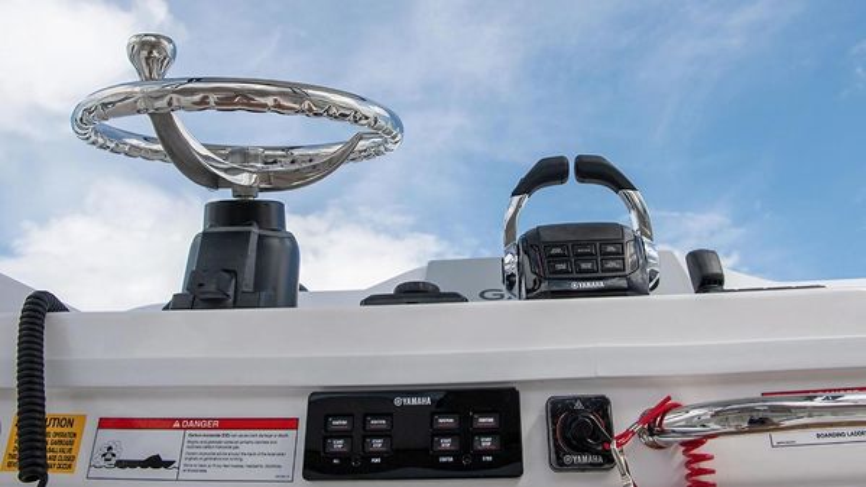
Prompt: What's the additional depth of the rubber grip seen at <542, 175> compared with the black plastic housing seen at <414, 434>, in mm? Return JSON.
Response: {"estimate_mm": 260}

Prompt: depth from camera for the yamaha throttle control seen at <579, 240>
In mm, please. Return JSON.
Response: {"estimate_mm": 1190}

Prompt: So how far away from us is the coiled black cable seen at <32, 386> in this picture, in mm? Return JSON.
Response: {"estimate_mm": 1102}

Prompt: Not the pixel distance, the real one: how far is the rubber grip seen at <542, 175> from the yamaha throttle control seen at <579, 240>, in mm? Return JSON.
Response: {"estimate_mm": 172}

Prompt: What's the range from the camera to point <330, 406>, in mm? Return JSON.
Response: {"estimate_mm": 1099}

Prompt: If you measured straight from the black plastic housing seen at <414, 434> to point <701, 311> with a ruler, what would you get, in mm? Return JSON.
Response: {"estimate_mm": 325}

